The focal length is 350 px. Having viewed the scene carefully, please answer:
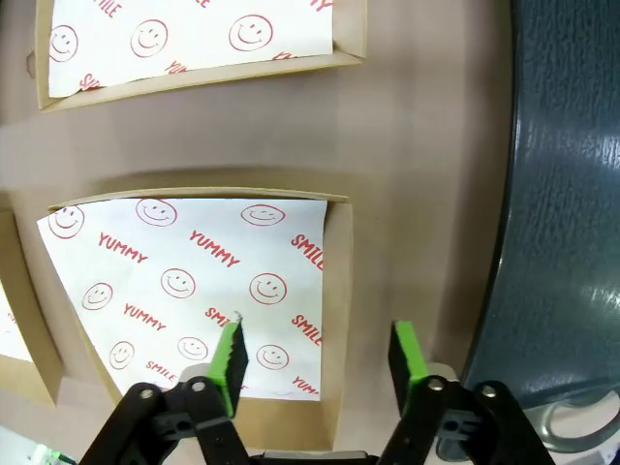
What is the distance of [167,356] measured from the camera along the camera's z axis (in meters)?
0.19

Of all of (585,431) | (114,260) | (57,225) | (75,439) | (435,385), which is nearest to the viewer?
(435,385)

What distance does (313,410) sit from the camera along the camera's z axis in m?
0.19

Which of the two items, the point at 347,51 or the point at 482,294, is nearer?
the point at 347,51

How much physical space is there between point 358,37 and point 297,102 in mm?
37

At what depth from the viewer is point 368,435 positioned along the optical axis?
211 mm

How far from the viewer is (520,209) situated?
14.3cm

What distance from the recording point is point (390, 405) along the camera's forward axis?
0.20 meters

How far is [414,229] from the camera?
0.508 ft

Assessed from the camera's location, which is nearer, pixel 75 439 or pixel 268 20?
pixel 268 20

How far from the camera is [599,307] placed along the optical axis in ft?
0.53

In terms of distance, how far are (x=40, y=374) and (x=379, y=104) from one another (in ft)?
0.83

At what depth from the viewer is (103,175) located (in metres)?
0.15

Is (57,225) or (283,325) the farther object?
(283,325)

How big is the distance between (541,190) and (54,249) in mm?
221

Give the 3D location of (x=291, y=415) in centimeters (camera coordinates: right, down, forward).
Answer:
(-1.2, 10.4, 19.1)

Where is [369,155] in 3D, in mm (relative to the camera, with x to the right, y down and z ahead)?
(25, -36, 143)

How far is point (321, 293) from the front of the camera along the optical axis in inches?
6.64

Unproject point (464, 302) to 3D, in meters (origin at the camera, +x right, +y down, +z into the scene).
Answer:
(0.080, 0.032, 0.169)

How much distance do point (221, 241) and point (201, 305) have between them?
0.04 metres

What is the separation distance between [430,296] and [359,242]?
1.88 inches

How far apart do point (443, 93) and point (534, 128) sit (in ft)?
0.15

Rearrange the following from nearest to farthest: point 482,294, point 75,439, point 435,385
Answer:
point 435,385
point 482,294
point 75,439
